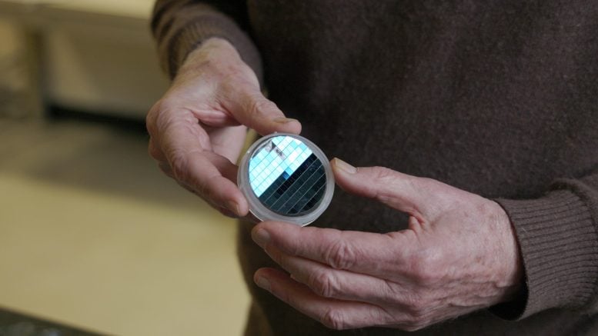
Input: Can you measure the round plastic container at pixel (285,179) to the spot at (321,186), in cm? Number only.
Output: 2
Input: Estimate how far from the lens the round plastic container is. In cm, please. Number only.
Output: 56
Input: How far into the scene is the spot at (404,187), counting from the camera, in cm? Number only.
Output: 55
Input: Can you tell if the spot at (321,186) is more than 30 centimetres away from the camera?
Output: yes
